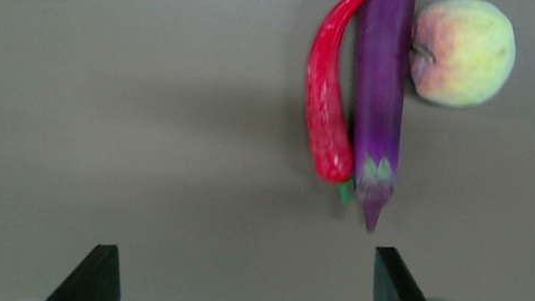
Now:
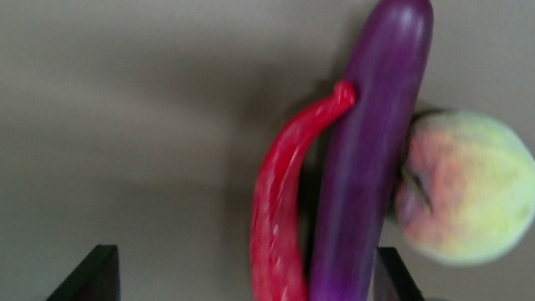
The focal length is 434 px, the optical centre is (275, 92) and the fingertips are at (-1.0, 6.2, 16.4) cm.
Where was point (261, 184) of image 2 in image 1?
[311, 65]
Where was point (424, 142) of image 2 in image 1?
[425, 16]
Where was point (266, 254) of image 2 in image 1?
[319, 116]
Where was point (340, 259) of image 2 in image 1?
[374, 114]
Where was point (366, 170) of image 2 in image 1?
[386, 40]
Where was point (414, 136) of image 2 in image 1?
[419, 16]
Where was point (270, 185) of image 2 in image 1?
[317, 61]
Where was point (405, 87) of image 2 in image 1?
out of view
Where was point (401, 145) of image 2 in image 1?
[410, 23]
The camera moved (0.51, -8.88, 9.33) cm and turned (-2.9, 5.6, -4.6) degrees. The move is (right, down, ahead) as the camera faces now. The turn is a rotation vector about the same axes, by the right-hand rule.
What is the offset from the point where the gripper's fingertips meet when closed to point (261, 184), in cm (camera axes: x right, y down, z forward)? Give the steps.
In image 1: (311, 65)
Lens distortion: small
Corrected for the turn = (311, 65) rotated by (2.9, -5.6, 4.6) degrees = (272, 44)
Disparity in y = 44 − 184 = -140 px
Pixels from centre = 44 − 92 = -48 px
Depth = (focal length × move down − pixels from centre × move ahead) / disparity = (434 × (-8.88) − (-48) × 9.33) / (-140) = (-3853.92 − (-447.84)) / (-140) = -3406.08 / (-140) = 24.3 cm
Right of the camera = (x − centre x) × depth / focal length = (261 − 275) × 24.3 / 434 = -0.8 cm
Down from the camera = (y − centre y) × depth / focal length = (184 − 92) × 24.3 / 434 = 5.2 cm
From the fingertips = (right, down, depth) − fingertips = (-0.8, 5.2, 24.3) − (-1.0, 6.2, 16.4) = (0.2, -1.0, 7.9) cm
Between the fingers? no
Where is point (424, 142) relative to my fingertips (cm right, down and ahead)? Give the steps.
In image 1: (425, 16)
Lens distortion: small
Corrected for the turn = (425, 16) rotated by (2.9, -5.6, 4.6) degrees = (386, 6)
Disparity in y = 6 − 142 = -136 px
Pixels from centre = 6 − 92 = -86 px
Depth = (focal length × move down − pixels from centre × move ahead) / disparity = (434 × (-8.88) − (-86) × 9.33) / (-136) = (-3853.92 − (-802.38)) / (-136) = -3051.54 / (-136) = 22.4 cm
Right of the camera = (x − centre x) × depth / focal length = (424 − 275) × 22.4 / 434 = 7.7 cm
Down from the camera = (y − centre y) × depth / focal length = (142 − 92) × 22.4 / 434 = 2.6 cm
From the fingertips = (right, down, depth) − fingertips = (7.7, 2.6, 22.4) − (-1.0, 6.2, 16.4) = (8.7, -3.6, 6.0) cm
Between the fingers? no
